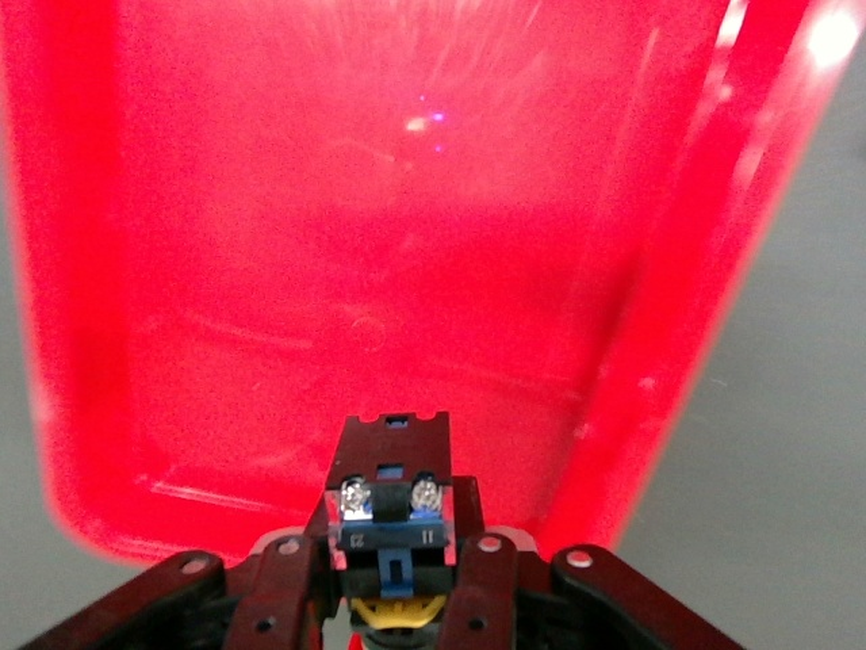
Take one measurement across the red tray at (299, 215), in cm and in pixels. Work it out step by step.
Real size ≈ 27.4 cm
Edges: (19, 279), (739, 279)
Apparent size = 739 - 19 = 720 px
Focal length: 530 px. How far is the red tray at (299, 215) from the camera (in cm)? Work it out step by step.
Depth = focal length · real size / apparent size = 530 · 27.4 / 720 = 20.2 cm
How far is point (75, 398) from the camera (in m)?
0.23
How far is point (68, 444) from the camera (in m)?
0.24
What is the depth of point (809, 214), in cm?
21.3
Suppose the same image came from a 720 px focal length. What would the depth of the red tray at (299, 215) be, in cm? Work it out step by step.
Depth = focal length · real size / apparent size = 720 · 27.4 / 720 = 27.4 cm
